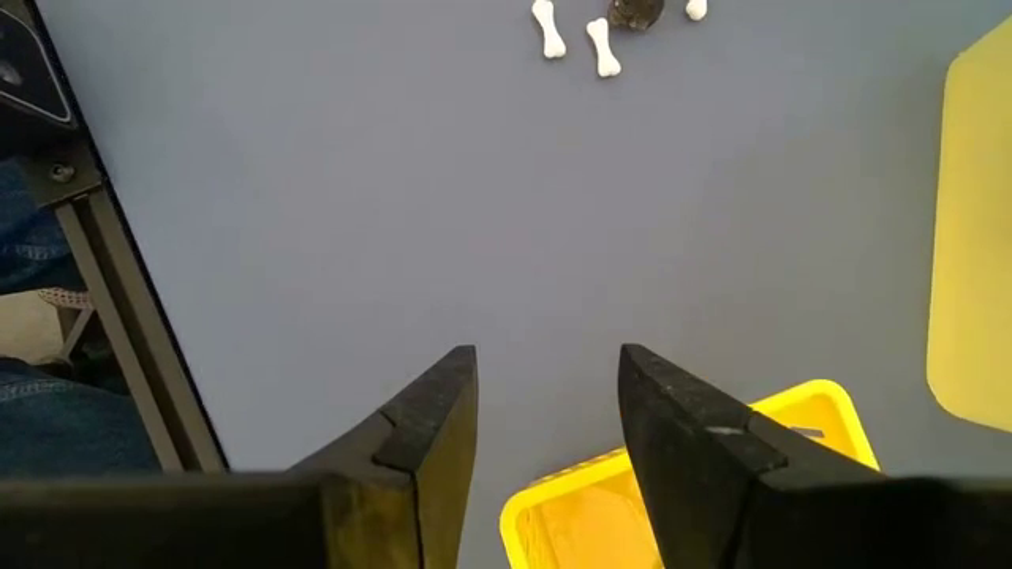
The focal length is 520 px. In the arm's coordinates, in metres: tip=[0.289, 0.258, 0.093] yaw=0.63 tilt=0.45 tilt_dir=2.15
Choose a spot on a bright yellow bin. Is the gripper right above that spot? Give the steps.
Bright yellow bin: pixel (574, 523)
Spot straight below the gripper: (525, 353)
Gap right in the image ≈ 0.018 m
Gap up in the image ≈ -0.065 m
Image right, in the arm's axes = (cos(yaw), sin(yaw)) = (cos(0.63), sin(0.63)) = (0.808, 0.589)
Image up, in the arm's axes = (-sin(yaw), cos(yaw)) = (-0.589, 0.808)
Move = gap right × image right + gap up × image up = 0.018 × (0.808, 0.589) + (-0.065) × (-0.589, 0.808) = (0.053, -0.042) m
Goal = tip + move = (0.289, 0.258) + (0.053, -0.042) = (0.342, 0.216) m
Distance to move = √(0.053² + (-0.042)²) = 0.068 m
Lined up (within 0.02 m)? 0.068 ≥ 0.02, so no
